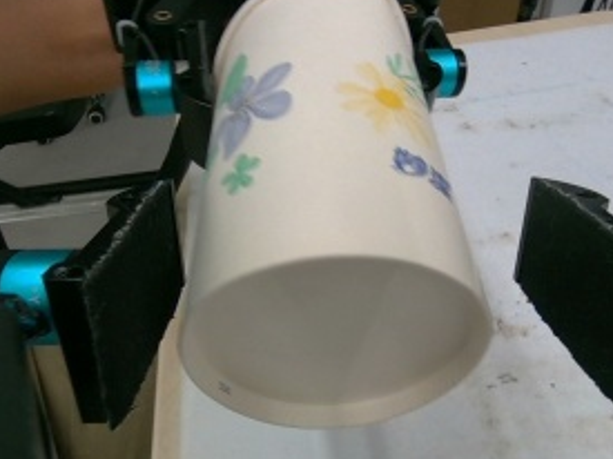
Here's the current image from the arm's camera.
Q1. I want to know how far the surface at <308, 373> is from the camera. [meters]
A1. 0.099m

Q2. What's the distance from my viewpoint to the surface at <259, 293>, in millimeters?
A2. 82mm

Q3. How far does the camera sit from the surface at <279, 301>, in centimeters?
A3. 8.4cm

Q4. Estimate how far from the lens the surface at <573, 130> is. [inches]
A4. 15.7in

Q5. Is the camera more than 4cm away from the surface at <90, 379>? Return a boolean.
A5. True

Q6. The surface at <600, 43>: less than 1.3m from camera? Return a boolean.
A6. True

